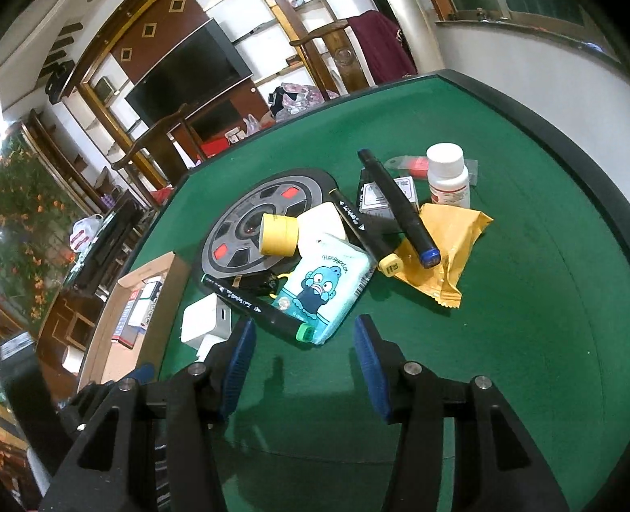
Checking: how far is the spot at pixel x=272, y=289 from the spot at pixel x=379, y=261?
[1] 50 mm
[2] 224 mm
[3] 106 mm
[4] 24 mm
Answer: [3] 106 mm
Which is nearest the camera out of the spot at pixel x=272, y=289 and the spot at pixel x=357, y=286?
[1] the spot at pixel x=357, y=286
[2] the spot at pixel x=272, y=289
Answer: [1] the spot at pixel x=357, y=286
distance from camera to the spot at pixel x=304, y=293?
[1] 180 mm
[2] 88 mm
Answer: [1] 180 mm
